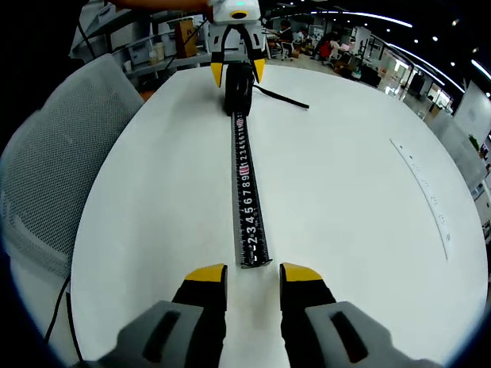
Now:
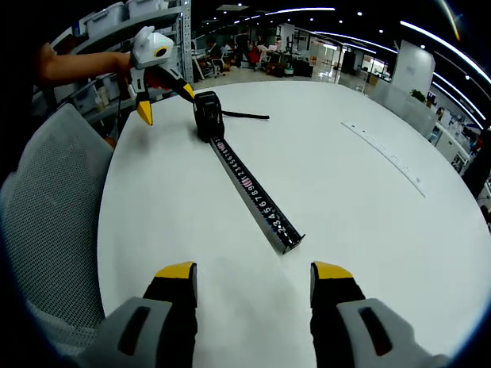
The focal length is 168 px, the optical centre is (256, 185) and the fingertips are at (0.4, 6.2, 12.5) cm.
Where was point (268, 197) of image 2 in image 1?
[256, 196]
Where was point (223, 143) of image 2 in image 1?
[243, 120]
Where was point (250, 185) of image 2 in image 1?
[246, 174]
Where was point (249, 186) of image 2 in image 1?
[244, 175]
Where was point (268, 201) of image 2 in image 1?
[255, 199]
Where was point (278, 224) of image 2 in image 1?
[251, 232]
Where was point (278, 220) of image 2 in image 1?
[254, 228]
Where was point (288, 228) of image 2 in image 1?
[260, 242]
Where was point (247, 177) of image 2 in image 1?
[248, 164]
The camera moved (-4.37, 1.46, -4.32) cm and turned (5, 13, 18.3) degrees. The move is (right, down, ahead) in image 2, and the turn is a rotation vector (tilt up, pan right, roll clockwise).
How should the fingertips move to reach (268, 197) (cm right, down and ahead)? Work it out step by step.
Match in image 1: (256, 196)
Lens distortion: small
Corrected for the turn = (256, 196) rotated by (-5, -13, -18.3) degrees = (224, 217)
Parallax in x = 224 − 268 = -44 px
Pixels from centre = 224 − 256 = -32 px
Depth = (focal length × move right − pixels from centre × move ahead) ÷ parallax = (168 × (-4.37) − (-32) × (-4.32)) ÷ (-44) = (-734.16 − 138.24) ÷ (-44) = -872.4 ÷ (-44) = 19.8 cm
Right of the camera = (x − centre x) × depth ÷ focal length = (268 − 256) × 19.8 ÷ 168 = 1.4 cm
Down from the camera = (y − centre y) × depth ÷ focal length = (197 − 185) × 19.8 ÷ 168 = 1.4 cm
Offset = (right, down, depth) − fingertips = (1.4, 1.4, 19.8) − (0.4, 6.2, 12.5) = (1.0, -4.8, 7.3) cm
Is that point where the fingertips would close? no
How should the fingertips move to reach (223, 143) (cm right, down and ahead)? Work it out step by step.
Match in image 1: (243, 120)
Lens distortion: small
Corrected for the turn = (243, 120) rotated by (-5, -13, -18.3) degrees = (186, 147)
Parallax in x = 186 − 223 = -37 px
Pixels from centre = 186 − 256 = -70 px
Depth = (focal length × move right − pixels from centre × move ahead) ÷ parallax = (168 × (-4.37) − (-70) × (-4.32)) ÷ (-37) = (-734.16 − 302.4) ÷ (-37) = -1036.56 ÷ (-37) = 28.0 cm
Right of the camera ≈ -5.8 cm
Down from the camera ≈ -7.2 cm
Offset = (right, down, depth) − fingertips = (-5.8, -7.2, 28.0) − (0.4, 6.2, 12.5) = (-6.2, -13.4, 15.5) cm
Is that point where the fingertips would close? no
